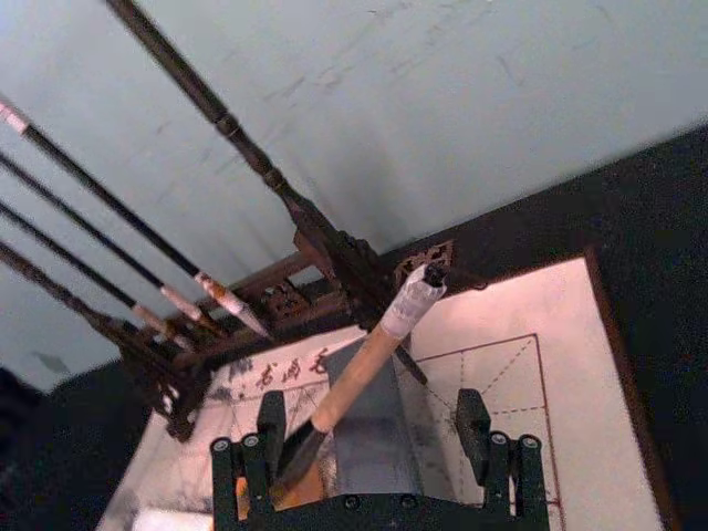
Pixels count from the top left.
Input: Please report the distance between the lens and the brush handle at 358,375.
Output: 20.2 cm
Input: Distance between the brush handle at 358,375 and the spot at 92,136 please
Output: 37.4 cm
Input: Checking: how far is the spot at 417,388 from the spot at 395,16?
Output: 25.7 cm
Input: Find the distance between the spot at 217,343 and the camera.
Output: 39.7 cm
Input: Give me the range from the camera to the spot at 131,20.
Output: 21.4 cm
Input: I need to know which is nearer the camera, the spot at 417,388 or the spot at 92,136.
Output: The spot at 417,388
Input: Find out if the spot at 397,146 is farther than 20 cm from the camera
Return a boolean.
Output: True
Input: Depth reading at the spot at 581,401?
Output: 23.1 cm
